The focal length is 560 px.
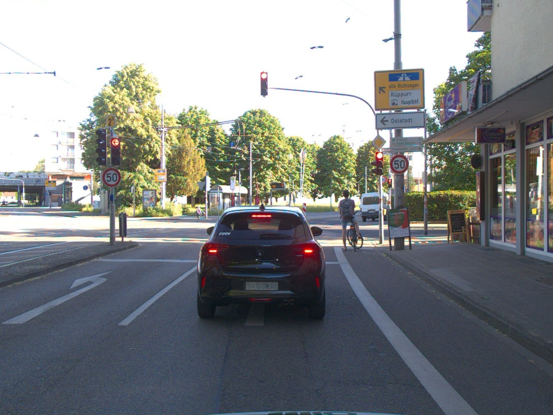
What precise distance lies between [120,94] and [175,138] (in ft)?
23.7

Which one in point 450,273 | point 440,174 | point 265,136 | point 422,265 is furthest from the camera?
point 265,136

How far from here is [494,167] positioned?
16658 millimetres

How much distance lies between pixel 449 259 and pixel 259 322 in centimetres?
760

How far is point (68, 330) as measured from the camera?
21.6ft

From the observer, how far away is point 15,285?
993 centimetres

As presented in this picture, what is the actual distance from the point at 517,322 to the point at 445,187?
38371 millimetres

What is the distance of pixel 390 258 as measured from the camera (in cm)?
1529

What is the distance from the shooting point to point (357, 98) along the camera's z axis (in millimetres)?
17507

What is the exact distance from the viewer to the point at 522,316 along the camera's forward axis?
22.6 ft

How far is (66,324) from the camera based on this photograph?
694 centimetres

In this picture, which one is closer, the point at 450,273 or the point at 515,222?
the point at 450,273

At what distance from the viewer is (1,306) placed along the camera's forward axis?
810 centimetres

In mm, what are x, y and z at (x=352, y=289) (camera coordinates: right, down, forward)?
(1350, 1386, 9936)

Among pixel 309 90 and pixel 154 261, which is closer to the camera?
pixel 154 261

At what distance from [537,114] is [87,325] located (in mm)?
10608

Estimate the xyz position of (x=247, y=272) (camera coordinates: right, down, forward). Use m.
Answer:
(-0.36, 0.77, 6.89)

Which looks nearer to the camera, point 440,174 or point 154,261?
point 154,261

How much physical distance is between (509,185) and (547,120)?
10.6 feet

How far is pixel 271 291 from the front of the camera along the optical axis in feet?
22.5

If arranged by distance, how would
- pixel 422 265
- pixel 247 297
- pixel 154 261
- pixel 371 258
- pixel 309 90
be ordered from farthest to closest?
pixel 309 90
pixel 371 258
pixel 154 261
pixel 422 265
pixel 247 297

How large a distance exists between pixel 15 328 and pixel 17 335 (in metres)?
0.35

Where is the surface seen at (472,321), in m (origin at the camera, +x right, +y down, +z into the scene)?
(2.58, 1.42, 7.32)
